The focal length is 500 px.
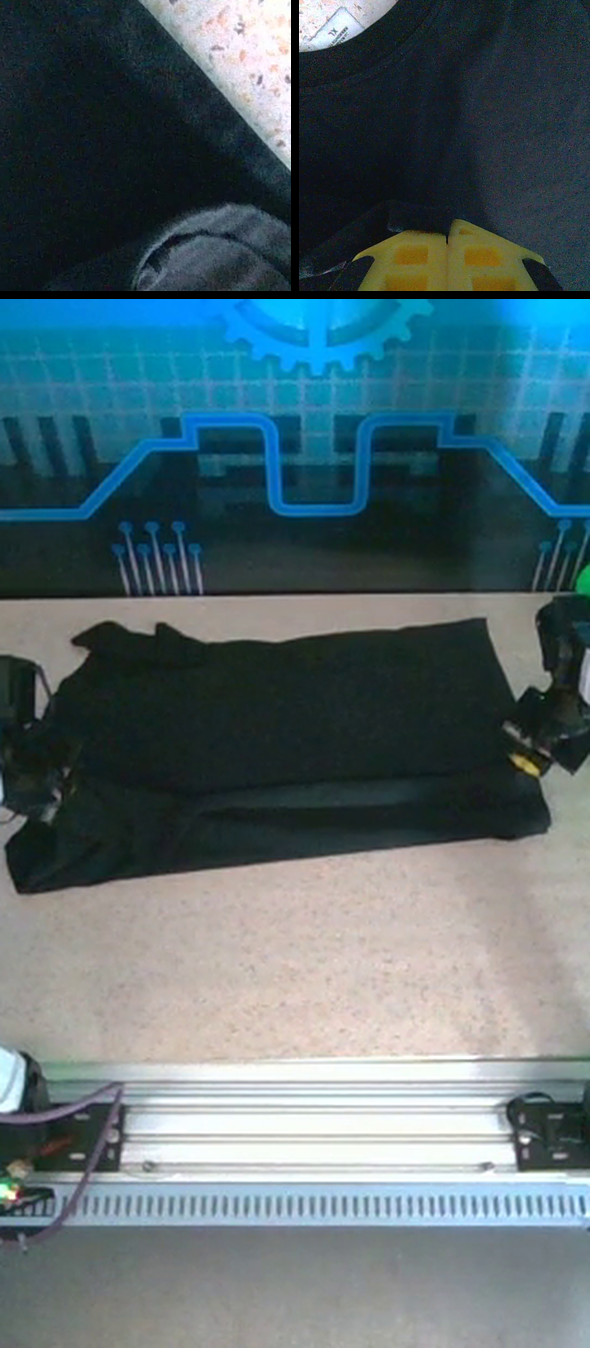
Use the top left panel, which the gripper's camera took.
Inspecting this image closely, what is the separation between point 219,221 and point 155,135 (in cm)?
2.9

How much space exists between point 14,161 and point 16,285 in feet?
0.132

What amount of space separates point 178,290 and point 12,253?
0.051m

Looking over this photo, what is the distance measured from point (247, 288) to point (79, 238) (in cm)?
5.0

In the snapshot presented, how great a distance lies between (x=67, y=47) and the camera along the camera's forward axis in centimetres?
13.2

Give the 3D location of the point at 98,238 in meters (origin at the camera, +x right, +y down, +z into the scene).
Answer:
(-0.014, 0.027, 0.146)

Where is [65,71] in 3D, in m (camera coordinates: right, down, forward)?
(-0.022, -0.020, 0.133)

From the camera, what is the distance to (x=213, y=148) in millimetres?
136

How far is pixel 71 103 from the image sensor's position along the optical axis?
136 mm

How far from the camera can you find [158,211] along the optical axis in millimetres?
142

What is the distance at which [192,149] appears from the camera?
0.137m

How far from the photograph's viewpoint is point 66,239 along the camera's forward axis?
147mm

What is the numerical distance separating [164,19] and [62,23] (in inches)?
1.06

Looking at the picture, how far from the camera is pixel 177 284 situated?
5.49 inches

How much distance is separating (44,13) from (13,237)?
66mm

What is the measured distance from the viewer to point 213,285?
141mm

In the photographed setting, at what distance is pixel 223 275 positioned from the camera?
14.0 centimetres

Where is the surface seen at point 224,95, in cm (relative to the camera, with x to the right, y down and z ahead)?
(2.1, -1.3, 13.5)
